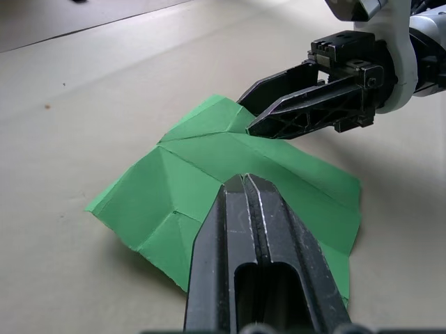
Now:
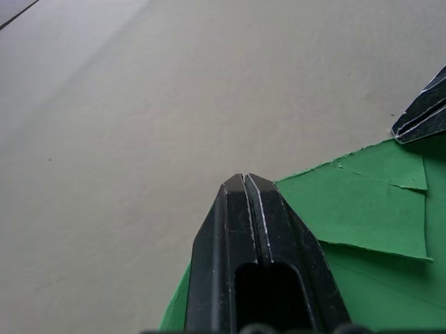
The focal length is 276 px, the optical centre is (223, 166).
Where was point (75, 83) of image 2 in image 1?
[120, 81]
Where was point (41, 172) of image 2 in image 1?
[90, 117]
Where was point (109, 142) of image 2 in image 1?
[133, 115]
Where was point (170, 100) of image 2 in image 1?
[172, 107]
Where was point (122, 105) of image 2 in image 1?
[144, 100]
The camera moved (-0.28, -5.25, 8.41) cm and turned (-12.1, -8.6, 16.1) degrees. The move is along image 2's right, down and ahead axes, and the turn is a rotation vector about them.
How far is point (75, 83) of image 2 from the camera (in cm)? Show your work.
In image 1: (120, 81)
Lens distortion: small
Corrected for the turn = (120, 81) rotated by (12.1, 8.6, -16.1) degrees = (131, 47)
Shift in x = 131 − 75 = 56 px
Pixels from centre = 131 − 223 = -92 px
Depth = (focal length × move right − pixels from centre × move ahead) ÷ shift = (276 × (-0.28) − (-92) × 8.41) ÷ 56 = (-77.28 − (-773.72)) ÷ 56 = 696.44 ÷ 56 = 12.4 cm
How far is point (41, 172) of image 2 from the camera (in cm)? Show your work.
In image 1: (90, 117)
Lens distortion: small
Corrected for the turn = (90, 117) rotated by (12.1, 8.6, -16.1) degrees = (117, 93)
Shift in y = 93 − 172 = -79 px
Pixels from centre = 93 − 166 = -73 px
Depth = (focal length × move down − pixels from centre × move ahead) ÷ shift = (276 × (-5.25) − (-73) × 8.41) ÷ (-79) = (-1449 − (-613.93)) ÷ (-79) = -835.07 ÷ (-79) = 10.6 cm
